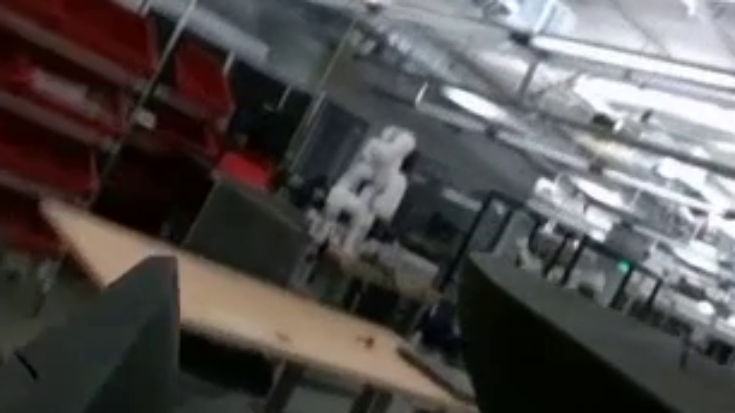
Comparing point (270,135) and point (22,78), the more distant object is point (270,135).
Comparing point (373,406) and point (520,193), the more distant object is point (520,193).
Comparing point (289,210) and point (568,195), the more distant object is point (568,195).
From the viewpoint of this photo, point (421,361) is 10.8 feet away.
The distance of point (289,210) from point (421,361) is about 2.9 feet.
Straight-line distance, point (568,195) to point (520,193): 1.1 feet.
